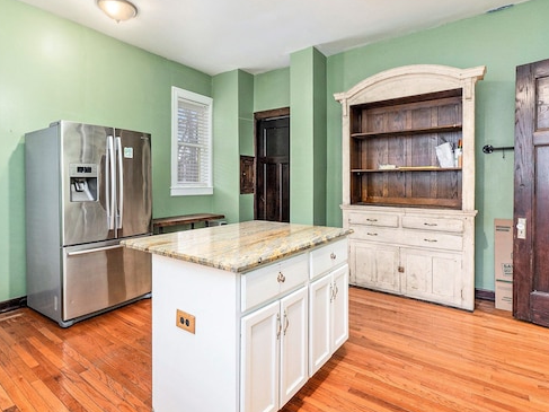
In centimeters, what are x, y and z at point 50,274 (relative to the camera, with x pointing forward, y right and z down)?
(280, -197, 60)

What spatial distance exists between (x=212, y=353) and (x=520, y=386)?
6.23 ft

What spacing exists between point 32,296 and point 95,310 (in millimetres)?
674

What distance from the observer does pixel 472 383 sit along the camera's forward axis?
2088mm

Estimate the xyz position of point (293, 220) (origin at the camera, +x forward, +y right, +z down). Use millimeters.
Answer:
(4354, 243, 192)

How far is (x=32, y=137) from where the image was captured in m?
2.93

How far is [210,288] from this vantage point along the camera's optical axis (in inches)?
56.7

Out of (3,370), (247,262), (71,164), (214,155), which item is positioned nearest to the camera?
(247,262)

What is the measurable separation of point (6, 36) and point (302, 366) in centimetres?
370

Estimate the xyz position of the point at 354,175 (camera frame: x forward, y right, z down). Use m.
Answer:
(4.14, 0.98, -0.38)

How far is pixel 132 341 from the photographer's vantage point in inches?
98.9

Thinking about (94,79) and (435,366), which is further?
(94,79)

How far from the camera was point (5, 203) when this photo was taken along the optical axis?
9.63 feet

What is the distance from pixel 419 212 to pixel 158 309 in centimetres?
276

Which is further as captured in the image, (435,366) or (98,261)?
(98,261)

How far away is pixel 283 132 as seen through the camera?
5.25 meters

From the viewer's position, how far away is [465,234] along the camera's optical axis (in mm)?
3250

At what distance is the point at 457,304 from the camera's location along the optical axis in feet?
10.8

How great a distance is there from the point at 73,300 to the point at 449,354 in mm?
2997

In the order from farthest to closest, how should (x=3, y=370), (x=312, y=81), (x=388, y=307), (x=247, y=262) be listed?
1. (x=312, y=81)
2. (x=388, y=307)
3. (x=3, y=370)
4. (x=247, y=262)

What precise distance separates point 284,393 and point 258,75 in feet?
15.0

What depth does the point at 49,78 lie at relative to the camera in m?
3.19

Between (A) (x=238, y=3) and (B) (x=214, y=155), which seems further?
(B) (x=214, y=155)
